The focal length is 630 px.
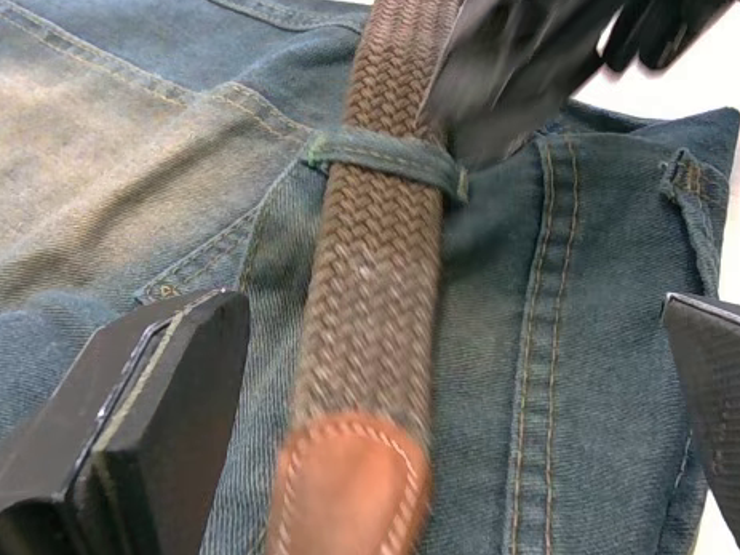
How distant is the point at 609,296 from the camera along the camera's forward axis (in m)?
0.186

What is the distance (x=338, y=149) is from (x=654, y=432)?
118 mm

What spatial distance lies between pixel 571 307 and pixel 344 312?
0.232ft

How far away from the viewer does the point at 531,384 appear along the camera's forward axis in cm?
16.6

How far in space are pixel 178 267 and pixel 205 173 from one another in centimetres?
4.7

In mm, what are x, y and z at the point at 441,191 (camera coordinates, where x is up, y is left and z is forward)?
(26, -22, 189)

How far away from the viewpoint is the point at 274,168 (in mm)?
232

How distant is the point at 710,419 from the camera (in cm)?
8.4

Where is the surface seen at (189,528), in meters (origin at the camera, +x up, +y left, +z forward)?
(-0.029, 0.021, 0.072)

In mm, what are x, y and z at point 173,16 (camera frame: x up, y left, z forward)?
(122, 92, 304)

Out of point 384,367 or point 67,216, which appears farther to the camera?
point 67,216

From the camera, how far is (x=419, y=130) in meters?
0.190

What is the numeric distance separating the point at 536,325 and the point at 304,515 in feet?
0.289

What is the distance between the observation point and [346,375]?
0.484 feet

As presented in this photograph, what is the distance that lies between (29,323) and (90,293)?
1.9cm

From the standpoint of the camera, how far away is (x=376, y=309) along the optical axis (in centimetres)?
16.0

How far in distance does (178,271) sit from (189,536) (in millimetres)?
134

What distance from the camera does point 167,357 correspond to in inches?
2.78

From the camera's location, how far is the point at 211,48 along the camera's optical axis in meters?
0.287

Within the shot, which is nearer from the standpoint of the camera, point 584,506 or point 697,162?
point 584,506

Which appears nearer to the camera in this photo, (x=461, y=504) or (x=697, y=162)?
(x=461, y=504)
